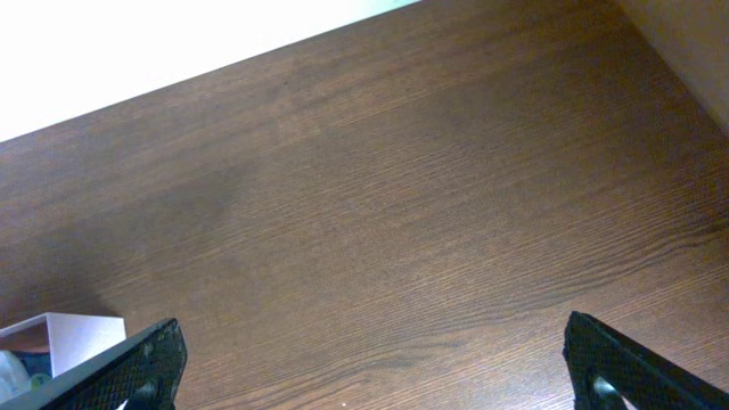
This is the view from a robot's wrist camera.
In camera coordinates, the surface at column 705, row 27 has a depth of 412 mm.
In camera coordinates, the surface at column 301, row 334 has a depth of 370 mm.
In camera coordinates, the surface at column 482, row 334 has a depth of 360 mm.
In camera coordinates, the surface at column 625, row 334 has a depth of 353 mm.
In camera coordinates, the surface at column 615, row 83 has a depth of 448 mm.
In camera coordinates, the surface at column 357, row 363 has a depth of 358 mm.
